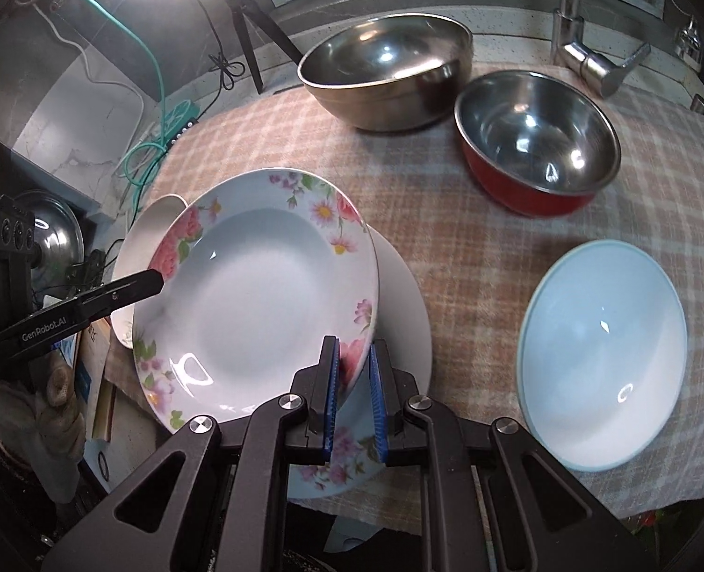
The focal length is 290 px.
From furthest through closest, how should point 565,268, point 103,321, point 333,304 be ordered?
1. point 103,321
2. point 333,304
3. point 565,268

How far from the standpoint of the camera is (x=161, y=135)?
0.401 metres

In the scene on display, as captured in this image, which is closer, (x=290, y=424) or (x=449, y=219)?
(x=290, y=424)

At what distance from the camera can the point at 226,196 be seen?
18.3 cm

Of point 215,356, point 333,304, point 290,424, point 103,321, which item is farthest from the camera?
point 103,321

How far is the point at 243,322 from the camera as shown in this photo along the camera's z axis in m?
0.173

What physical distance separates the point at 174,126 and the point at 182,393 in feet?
1.636

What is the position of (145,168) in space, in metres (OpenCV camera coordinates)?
(-0.424, -0.235, 0.443)

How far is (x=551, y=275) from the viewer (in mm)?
106

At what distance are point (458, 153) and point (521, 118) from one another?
59 mm

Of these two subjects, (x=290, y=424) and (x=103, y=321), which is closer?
(x=290, y=424)

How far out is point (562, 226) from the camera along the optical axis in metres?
0.156

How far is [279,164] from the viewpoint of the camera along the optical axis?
0.829ft

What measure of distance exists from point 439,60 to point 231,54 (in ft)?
1.383

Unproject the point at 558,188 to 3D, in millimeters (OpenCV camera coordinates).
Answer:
(138, -63, 147)

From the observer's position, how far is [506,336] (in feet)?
0.511

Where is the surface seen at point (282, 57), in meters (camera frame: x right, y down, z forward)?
(-0.120, -0.390, 0.369)

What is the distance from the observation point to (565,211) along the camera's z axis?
0.131 metres

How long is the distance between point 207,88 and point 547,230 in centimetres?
63.3

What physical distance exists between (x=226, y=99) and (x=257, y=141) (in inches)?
10.10

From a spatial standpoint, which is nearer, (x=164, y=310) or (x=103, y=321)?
(x=164, y=310)

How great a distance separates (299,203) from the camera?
0.167m

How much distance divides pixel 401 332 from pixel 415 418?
0.240 feet
